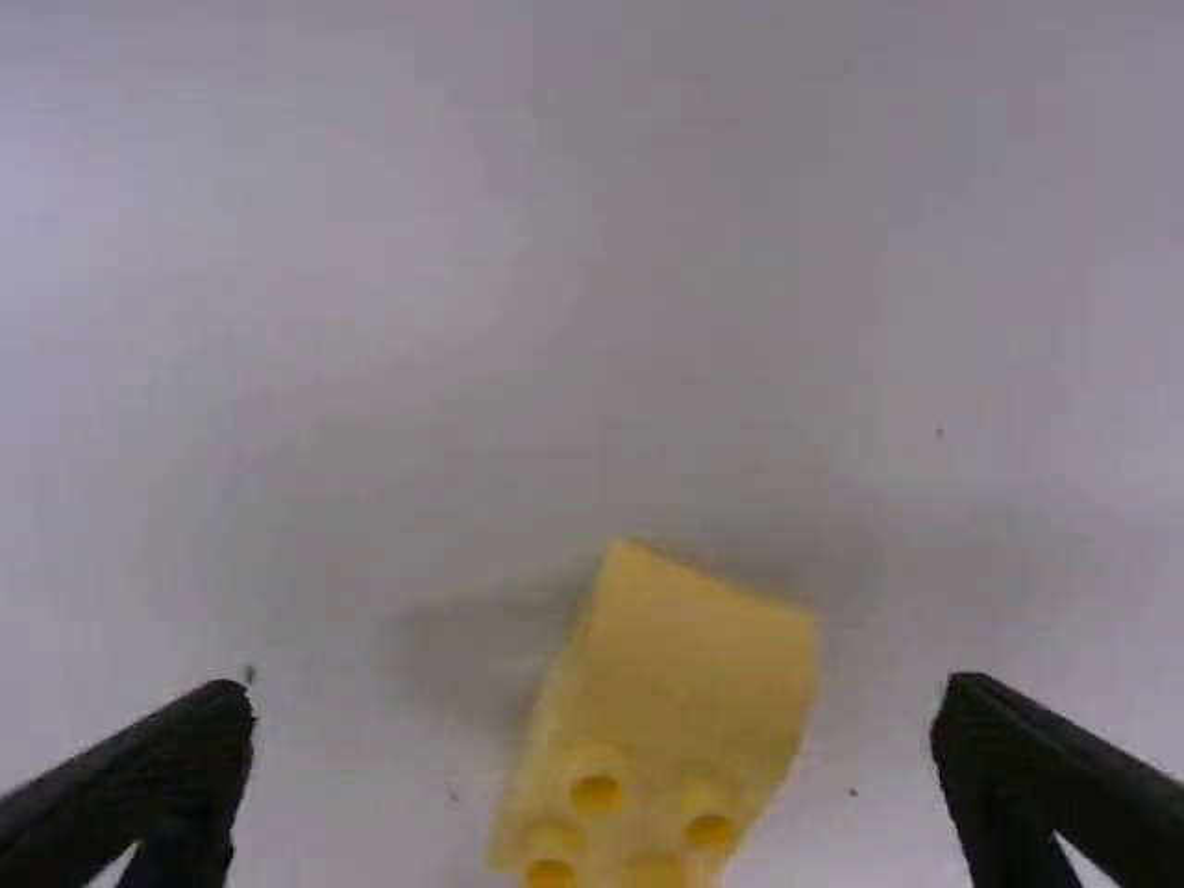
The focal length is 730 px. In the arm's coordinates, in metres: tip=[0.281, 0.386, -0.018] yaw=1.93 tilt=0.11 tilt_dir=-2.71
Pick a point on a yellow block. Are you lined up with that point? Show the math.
Yellow block: pixel (692, 666)
Where the gripper would land: (599, 718)
Offset right in the image: about 0.012 m
Offset up in the image: about 0.007 m
Image right, in the arm's axes = (cos(yaw), sin(yaw)) = (cos(1.93), sin(1.93)) = (-0.352, 0.936)
Image up, in the arm's axes = (-sin(yaw), cos(yaw)) = (-0.936, -0.352)
Move = offset right * image right + offset up * image up = 0.012 * (-0.352, 0.936) + 0.007 * (-0.936, -0.352) = (-0.011, 0.009) m
Goal = tip + move = (0.281, 0.386) + (-0.011, 0.009) = (0.270, 0.395) m
Length of the move = sqrt((-0.011)^2 + 0.009^2) = 0.014 m
Lined up (within 0.02 m)? 0.014 < 0.02, so yes
